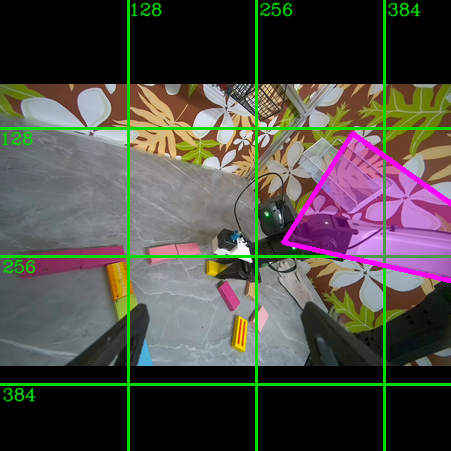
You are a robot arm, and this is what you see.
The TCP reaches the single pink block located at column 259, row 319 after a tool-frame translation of 8.8 centimetres to the right, 29.7 centimetres down and 19.3 centimetres forward.
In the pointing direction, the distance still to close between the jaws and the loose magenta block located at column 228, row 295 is 20.6 centimetres.
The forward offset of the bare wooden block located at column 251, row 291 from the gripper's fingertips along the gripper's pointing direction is 25.0 centimetres.
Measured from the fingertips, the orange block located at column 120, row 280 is 24.9 centimetres away.
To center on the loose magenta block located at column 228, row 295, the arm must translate right.
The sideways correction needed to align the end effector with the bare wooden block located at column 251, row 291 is 7.6 centimetres to the right.
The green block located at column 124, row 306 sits 23.4 centimetres from the gripper's fingertips.
